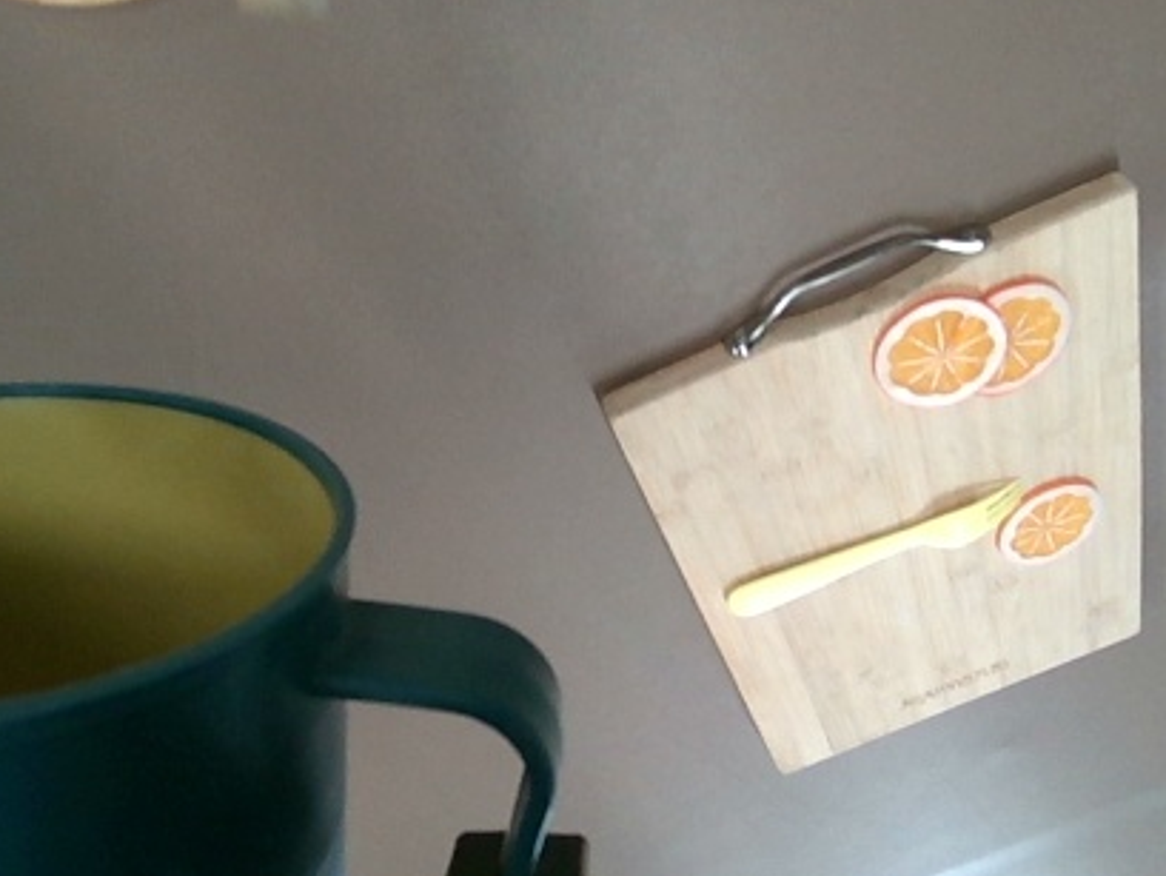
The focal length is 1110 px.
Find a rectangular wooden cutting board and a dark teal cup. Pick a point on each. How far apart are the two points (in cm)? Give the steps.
Rectangular wooden cutting board: at (771, 457), depth ≈ 51.1 cm
Dark teal cup: at (18, 649), depth ≈ 16.4 cm
Gap across the image ≈ 17.6 cm
Depth gap = 51.1 - 16.4 = 34.7 cm
Straight-line distance = √(gap across the image² + depth gap²) = √(17.6² + 34.7²) = 38.9 cm
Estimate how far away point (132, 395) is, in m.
0.15
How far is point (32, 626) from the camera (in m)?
0.16
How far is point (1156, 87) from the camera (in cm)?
43.8
